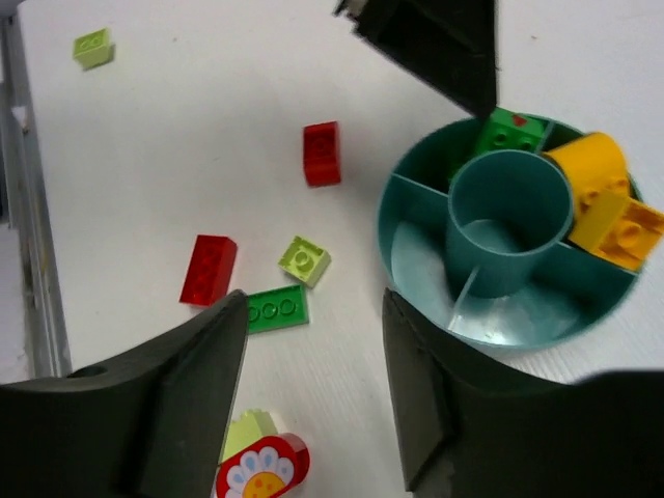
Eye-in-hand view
**The bowl at (386, 222) farther than point (457, 410) by? Round it.**
about 21 cm

**Which is the closer of the two, point (34, 79) or point (471, 465)?**
point (471, 465)

**how far between the bowl at (386, 222) and point (201, 453)
Round it.**
about 21 cm

**depth of point (201, 453)
Round it.**
about 10 cm

